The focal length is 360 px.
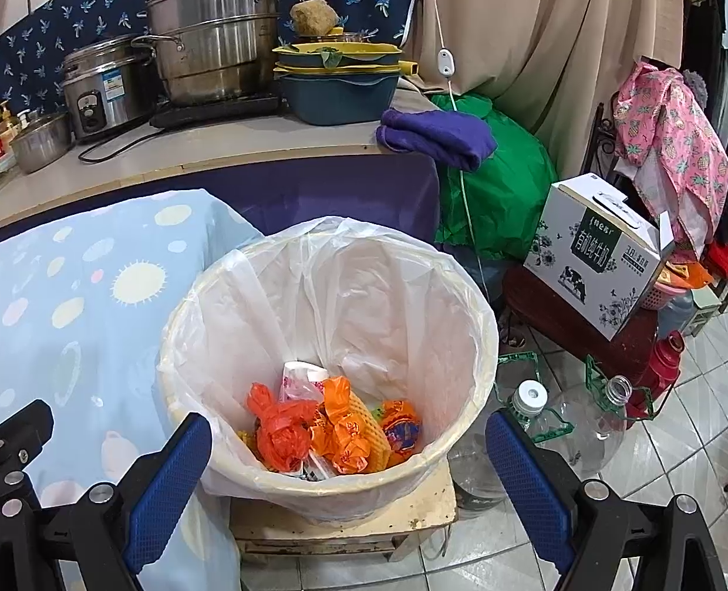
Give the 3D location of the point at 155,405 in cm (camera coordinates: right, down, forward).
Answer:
(-16.0, 8.3, 23.7)

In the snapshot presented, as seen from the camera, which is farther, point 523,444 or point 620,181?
point 620,181

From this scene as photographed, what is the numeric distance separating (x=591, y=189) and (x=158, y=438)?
2.683 ft

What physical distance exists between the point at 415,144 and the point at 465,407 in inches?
16.37

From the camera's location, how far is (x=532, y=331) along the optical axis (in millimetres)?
1224

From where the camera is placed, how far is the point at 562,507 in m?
0.06

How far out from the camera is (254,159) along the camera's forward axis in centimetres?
50.5

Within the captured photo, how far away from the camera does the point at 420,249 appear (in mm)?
323

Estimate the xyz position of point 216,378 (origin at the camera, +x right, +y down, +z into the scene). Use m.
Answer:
(-0.131, 0.073, 0.300)

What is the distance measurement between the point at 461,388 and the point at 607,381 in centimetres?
54.8

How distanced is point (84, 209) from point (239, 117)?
0.35 meters

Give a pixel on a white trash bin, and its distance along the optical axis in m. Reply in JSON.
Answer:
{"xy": [471, 299], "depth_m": 0.285}

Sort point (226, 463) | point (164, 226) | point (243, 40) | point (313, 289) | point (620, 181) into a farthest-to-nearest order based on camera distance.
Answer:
point (620, 181)
point (243, 40)
point (164, 226)
point (313, 289)
point (226, 463)

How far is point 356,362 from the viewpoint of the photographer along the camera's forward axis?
437 mm

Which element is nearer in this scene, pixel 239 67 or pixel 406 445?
pixel 406 445

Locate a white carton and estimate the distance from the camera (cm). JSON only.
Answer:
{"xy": [600, 252], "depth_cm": 59.8}

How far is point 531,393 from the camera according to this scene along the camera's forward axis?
0.56 meters

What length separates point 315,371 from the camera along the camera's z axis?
413mm

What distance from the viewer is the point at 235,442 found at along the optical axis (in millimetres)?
257

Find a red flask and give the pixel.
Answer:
[662, 364]
